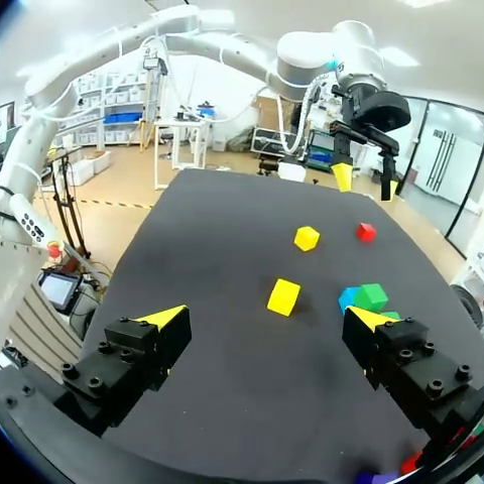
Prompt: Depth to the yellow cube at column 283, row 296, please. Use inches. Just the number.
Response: 9.7

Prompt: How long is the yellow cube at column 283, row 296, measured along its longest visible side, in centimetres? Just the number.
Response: 4.4

